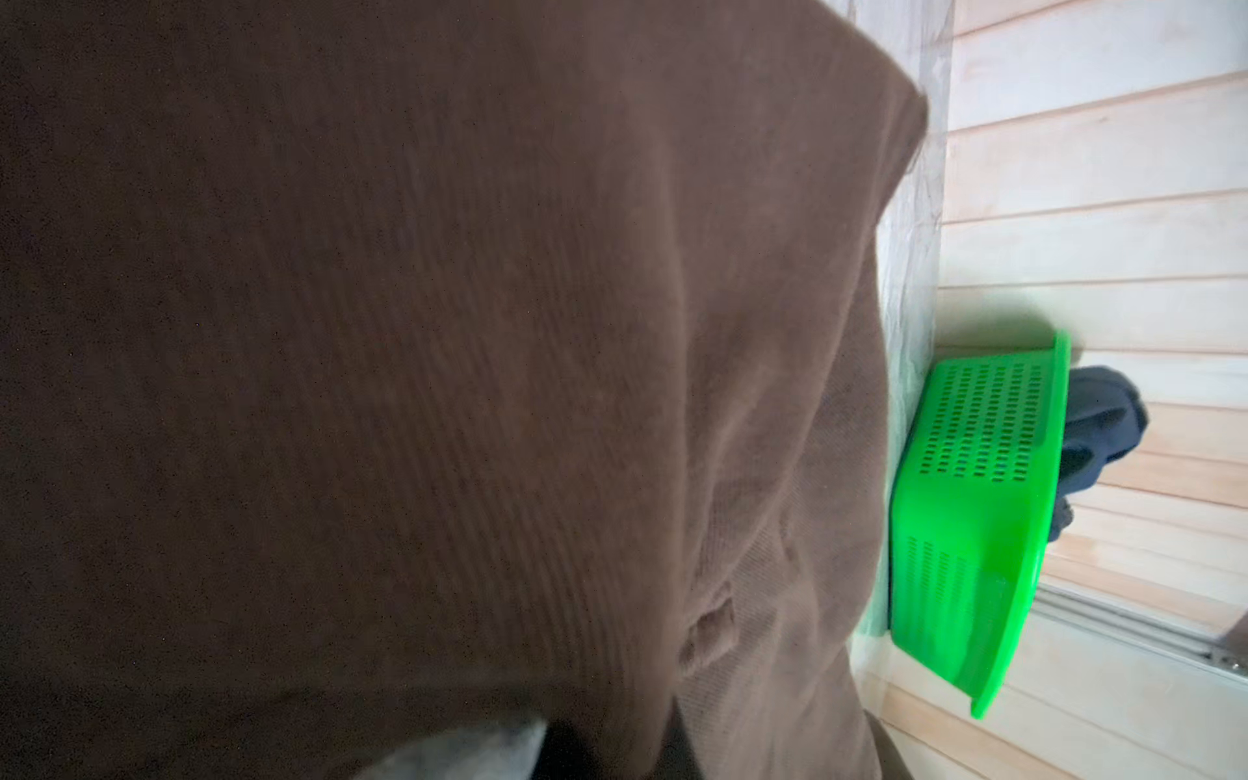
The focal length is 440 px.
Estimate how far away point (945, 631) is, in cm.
42.5
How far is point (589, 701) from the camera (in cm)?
7.0
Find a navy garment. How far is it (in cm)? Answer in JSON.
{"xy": [1107, 415], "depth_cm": 35.2}
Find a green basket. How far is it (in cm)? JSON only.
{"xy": [977, 475], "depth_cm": 35.5}
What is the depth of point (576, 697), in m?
0.072
